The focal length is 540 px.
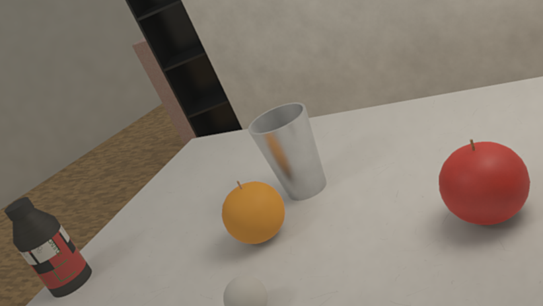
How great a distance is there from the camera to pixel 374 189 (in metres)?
0.588

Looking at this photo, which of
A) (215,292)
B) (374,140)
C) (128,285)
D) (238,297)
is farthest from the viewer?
(374,140)

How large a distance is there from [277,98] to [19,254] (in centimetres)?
206.5

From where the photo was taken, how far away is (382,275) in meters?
0.465

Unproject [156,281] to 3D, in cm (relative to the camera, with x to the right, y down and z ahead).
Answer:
(-12.9, 14.4, 60.2)

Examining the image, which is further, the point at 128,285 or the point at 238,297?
the point at 128,285

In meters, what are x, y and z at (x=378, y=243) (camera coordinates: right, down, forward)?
(0.101, 0.085, 0.504)

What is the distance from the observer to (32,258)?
631 mm

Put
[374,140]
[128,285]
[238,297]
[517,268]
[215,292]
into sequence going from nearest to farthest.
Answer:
[517,268]
[238,297]
[215,292]
[128,285]
[374,140]

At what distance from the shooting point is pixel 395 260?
0.474 meters

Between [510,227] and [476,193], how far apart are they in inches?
2.05

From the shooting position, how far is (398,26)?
86.5 cm

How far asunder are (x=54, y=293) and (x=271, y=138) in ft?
1.097

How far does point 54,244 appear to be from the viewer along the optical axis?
0.636 meters

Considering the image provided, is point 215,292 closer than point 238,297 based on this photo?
No

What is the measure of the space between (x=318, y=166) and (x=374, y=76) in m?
0.366

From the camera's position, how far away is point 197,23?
1025 millimetres

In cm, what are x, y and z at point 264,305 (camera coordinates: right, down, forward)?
(-0.6, 13.3, 47.1)

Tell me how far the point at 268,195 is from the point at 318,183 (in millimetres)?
86

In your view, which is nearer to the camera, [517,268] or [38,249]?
[517,268]

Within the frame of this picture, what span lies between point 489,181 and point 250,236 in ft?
0.799

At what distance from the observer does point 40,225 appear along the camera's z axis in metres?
0.628

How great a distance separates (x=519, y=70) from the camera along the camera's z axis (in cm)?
82.3
